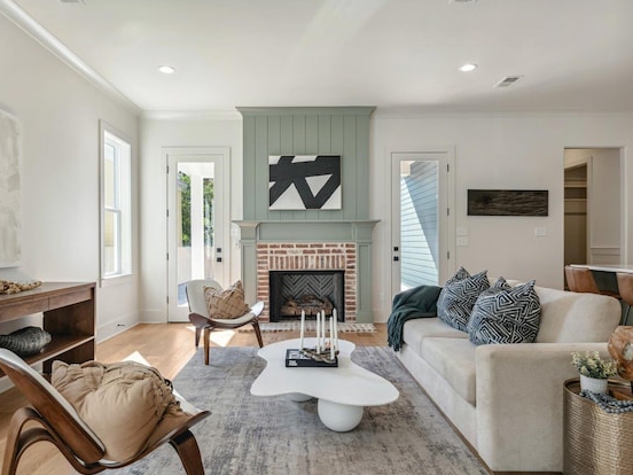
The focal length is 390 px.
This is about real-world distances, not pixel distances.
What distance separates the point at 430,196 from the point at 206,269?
10.0ft

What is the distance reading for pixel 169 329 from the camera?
461cm

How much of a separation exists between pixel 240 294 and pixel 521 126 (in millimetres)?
4138

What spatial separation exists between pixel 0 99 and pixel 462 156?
15.7 feet

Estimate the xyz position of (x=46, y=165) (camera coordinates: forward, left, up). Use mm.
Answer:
(3169, 2265, 601)

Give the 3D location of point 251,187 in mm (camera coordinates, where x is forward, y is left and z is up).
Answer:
(4952, 830, 636)

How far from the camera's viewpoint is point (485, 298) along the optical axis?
2467 millimetres

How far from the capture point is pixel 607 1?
2784mm

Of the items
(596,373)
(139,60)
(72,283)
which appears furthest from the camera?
(139,60)

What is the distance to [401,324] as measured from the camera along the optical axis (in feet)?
10.6

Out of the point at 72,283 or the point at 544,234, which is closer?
the point at 72,283

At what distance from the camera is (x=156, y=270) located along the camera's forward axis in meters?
5.00

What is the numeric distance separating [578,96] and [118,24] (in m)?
4.84

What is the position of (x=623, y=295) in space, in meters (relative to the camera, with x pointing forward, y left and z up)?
(3.40, -2.55, -0.48)

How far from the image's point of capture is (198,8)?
8.83ft

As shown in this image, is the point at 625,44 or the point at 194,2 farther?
the point at 625,44

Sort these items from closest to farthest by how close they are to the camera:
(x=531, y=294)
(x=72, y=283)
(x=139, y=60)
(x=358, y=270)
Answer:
(x=531, y=294) → (x=72, y=283) → (x=139, y=60) → (x=358, y=270)

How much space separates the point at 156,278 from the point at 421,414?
379cm

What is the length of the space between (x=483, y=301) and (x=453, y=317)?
1.69 ft

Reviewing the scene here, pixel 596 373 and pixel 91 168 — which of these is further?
pixel 91 168

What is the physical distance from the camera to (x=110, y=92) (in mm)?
4154

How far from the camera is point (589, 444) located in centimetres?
158

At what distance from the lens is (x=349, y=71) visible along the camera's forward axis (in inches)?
151
